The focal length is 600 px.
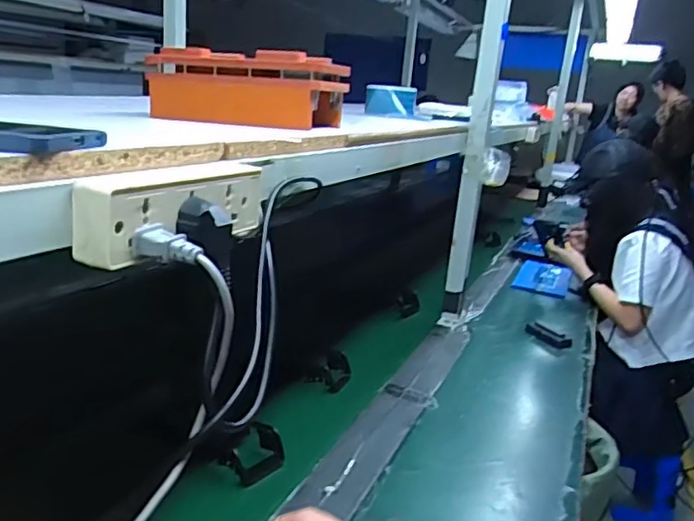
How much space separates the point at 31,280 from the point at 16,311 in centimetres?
7.9

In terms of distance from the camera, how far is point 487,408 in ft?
3.60

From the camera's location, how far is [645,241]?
1608 mm

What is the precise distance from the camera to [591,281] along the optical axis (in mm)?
1768

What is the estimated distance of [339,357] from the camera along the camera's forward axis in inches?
45.32

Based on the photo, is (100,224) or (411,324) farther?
(411,324)

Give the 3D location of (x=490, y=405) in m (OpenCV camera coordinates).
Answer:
(0.264, 0.265, 1.107)

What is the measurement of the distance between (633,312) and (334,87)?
120.2 centimetres

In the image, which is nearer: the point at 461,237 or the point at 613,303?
the point at 461,237

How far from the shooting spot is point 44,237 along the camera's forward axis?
35.1 centimetres

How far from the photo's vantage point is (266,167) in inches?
22.32

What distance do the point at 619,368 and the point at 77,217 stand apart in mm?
1755

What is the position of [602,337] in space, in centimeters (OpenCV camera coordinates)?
(75.4, 22.8, 178.5)

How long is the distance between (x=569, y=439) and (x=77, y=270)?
106.6 cm

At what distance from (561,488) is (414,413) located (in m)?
0.25

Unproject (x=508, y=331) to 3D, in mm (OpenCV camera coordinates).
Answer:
(398, 176, 1493)

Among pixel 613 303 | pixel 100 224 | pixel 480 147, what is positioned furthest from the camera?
pixel 613 303

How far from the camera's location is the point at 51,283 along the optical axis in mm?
1358

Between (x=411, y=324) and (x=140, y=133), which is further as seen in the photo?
(x=411, y=324)

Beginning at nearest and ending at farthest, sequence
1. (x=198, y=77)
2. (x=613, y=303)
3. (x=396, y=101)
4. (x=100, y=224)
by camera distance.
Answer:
(x=100, y=224) → (x=198, y=77) → (x=396, y=101) → (x=613, y=303)

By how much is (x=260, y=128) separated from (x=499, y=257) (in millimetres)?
1531

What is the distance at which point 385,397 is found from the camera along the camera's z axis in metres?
1.06

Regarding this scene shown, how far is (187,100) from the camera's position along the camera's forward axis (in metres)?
0.80
